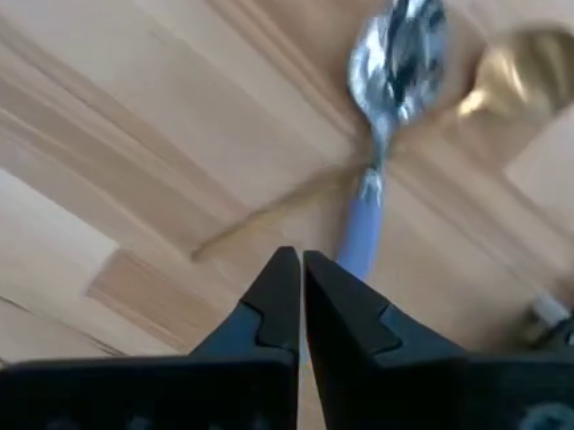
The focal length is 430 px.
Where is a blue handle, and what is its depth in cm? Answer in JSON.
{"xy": [359, 246], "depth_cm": 19.7}
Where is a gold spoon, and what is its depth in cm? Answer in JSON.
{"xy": [534, 65], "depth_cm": 16.8}
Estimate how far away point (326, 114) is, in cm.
17.8
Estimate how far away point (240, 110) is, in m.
0.176
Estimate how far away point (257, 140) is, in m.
0.180
